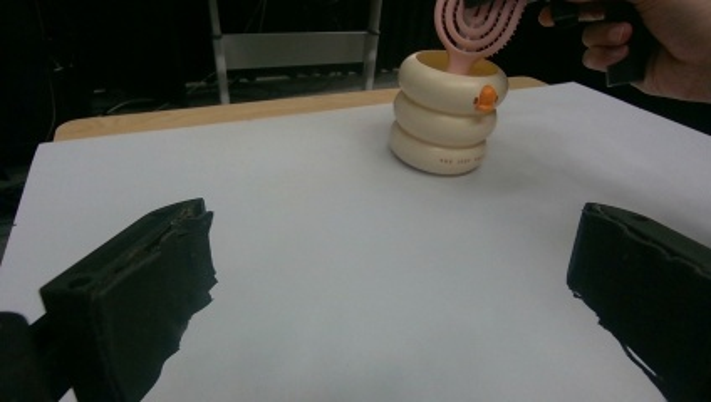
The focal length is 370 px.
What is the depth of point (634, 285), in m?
0.07
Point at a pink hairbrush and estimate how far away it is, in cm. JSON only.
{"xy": [475, 29], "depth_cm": 30.8}
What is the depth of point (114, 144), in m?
0.35
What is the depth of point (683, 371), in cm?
6.3
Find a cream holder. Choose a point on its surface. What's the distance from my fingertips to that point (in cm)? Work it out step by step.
Where the fingertips would meet: at (386, 225), depth ≈ 11.4 cm
Cream holder: at (445, 104), depth ≈ 31.8 cm
Ahead = object depth − fingertip depth = 31.8 − 11.4 = 20.4 cm
Right of the fingertips ≈ 6.9 cm
Down from the fingertips ≈ -9.2 cm
Distance = √(ahead² + right² + down²) = √(20.4² + 6.9² + (-9.2)²) = 23.4 cm
